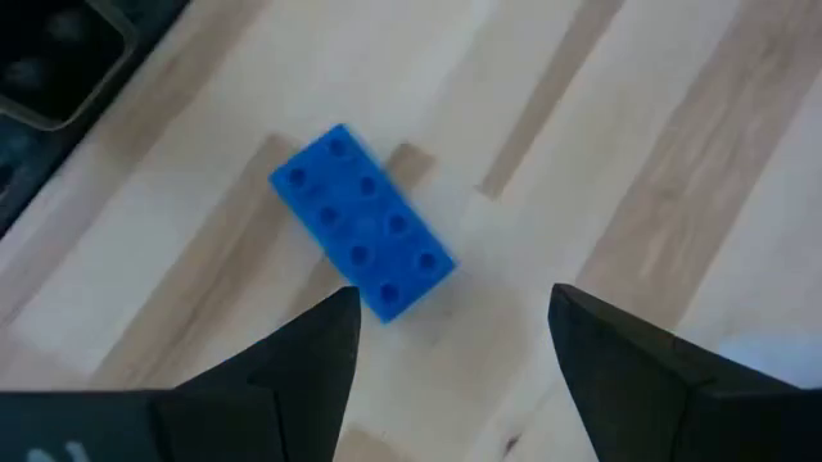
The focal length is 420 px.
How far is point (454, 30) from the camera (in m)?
0.16
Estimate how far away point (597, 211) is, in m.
0.16
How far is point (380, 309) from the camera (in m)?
0.13
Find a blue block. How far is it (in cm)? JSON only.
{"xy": [362, 221], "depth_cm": 13.2}
